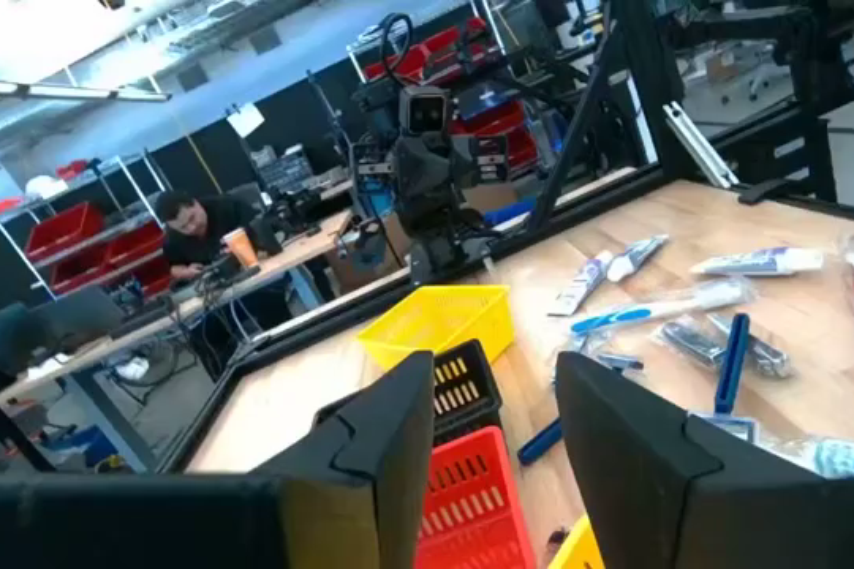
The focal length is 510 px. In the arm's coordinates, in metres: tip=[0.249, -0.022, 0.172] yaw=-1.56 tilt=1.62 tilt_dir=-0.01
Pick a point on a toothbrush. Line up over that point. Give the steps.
Toothbrush: pixel (720, 293)
Where the gripper would land: below the image
Gap right in the image ≈ 0.163 m
Gap up in the image ≈ 0.299 m
Image right, in the arm's axes = (cos(yaw), sin(yaw)) = (cos(-1.56), sin(-1.56)) = (0.011, -1.000)
Image up, in the arm's axes = (-sin(yaw), cos(yaw)) = (1.000, 0.011)
Move = gap right × image right + gap up × image up = 0.163 × (0.011, -1.000) + 0.299 × (1.000, 0.011) = (0.301, -0.160) m
New position = tip + move = (0.249, -0.022) + (0.301, -0.160) = (0.550, -0.182) m
Length of the move = √(0.301² + (-0.160)²) = 0.341 m
Lined up before moving (within 0.02 m)? 0.341 ≥ 0.02, so no
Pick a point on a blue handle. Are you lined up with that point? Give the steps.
Blue handle: pixel (533, 449)
Where the gripper would land: below the image
Gap right in the image ≈ -0.020 m
Gap up in the image ≈ 0.205 m
Image right, in the arm's axes = (cos(yaw), sin(yaw)) = (cos(-1.56), sin(-1.56)) = (0.011, -1.000)
Image up, in the arm's axes = (-sin(yaw), cos(yaw)) = (1.000, 0.011)
Move = gap right × image right + gap up × image up = -0.020 × (0.011, -1.000) + 0.205 × (1.000, 0.011) = (0.205, 0.022) m
New position = tip + move = (0.249, -0.022) + (0.205, 0.022) = (0.454, 0.000) m
Length of the move = √(0.205² + 0.022²) = 0.206 m
Lined up (within 0.02 m)? 0.206 ≥ 0.02, so no
